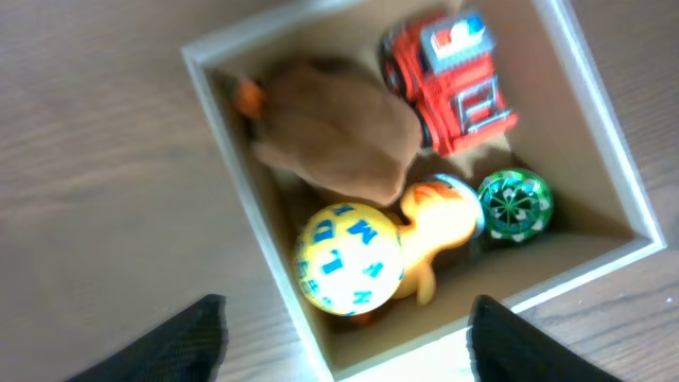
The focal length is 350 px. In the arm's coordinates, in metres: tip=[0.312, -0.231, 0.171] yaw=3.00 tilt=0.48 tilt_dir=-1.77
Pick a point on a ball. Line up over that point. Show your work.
Ball: pixel (347, 250)
Going straight down, the gripper lands at: (335, 259)
Gap right in the image ≈ 0.007 m
Gap up in the image ≈ 0.004 m
Image right, in the arm's axes = (cos(yaw), sin(yaw)) = (cos(3.00), sin(3.00)) = (-0.990, 0.141)
Image up, in the arm's axes = (-sin(yaw), cos(yaw)) = (-0.141, -0.990)
Move = gap right * image right + gap up * image up = 0.007 * (-0.990, 0.141) + 0.004 * (-0.141, -0.990) = (-0.007, -0.003) m
Target = tip + move = (0.312, -0.231) + (-0.007, -0.003) = (0.305, -0.234) m
Distance to move = sqrt((-0.007)^2 + (-0.003)^2) = 0.008 m
Already lined up (within 0.02 m)? 0.008 < 0.02, so yes
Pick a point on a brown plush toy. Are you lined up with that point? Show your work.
Brown plush toy: pixel (337, 132)
Going straight down, the gripper lands at: (335, 259)
Gap right in the image ≈ 0.001 m
Gap up in the image ≈ 0.069 m
Image right, in the arm's axes = (cos(yaw), sin(yaw)) = (cos(3.00), sin(3.00)) = (-0.990, 0.141)
Image up, in the arm's axes = (-sin(yaw), cos(yaw)) = (-0.141, -0.990)
Move = gap right * image right + gap up * image up = 0.001 * (-0.990, 0.141) + 0.069 * (-0.141, -0.990) = (-0.011, -0.068) m
Target = tip + move = (0.312, -0.231) + (-0.011, -0.068) = (0.301, -0.299) m
Distance to move = sqrt((-0.011)^2 + (-0.068)^2) = 0.069 m
Lined up (within 0.02 m)? 0.069 >= 0.02, so no
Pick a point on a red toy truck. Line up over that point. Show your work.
Red toy truck: pixel (437, 68)
Going straight down, the gripper lands at: (335, 259)
Gap right in the image ≈ 0.062 m
Gap up in the image ≈ 0.112 m
Image right, in the arm's axes = (cos(yaw), sin(yaw)) = (cos(3.00), sin(3.00)) = (-0.990, 0.141)
Image up, in the arm's axes = (-sin(yaw), cos(yaw)) = (-0.141, -0.990)
Move = gap right * image right + gap up * image up = 0.062 * (-0.990, 0.141) + 0.112 * (-0.141, -0.990) = (-0.077, -0.102) m
Target = tip + move = (0.312, -0.231) + (-0.077, -0.102) = (0.235, -0.333) m
Distance to move = sqrt((-0.077)^2 + (-0.102)^2) = 0.128 m
Already lined up (within 0.02 m)? 0.128 >= 0.02, so no
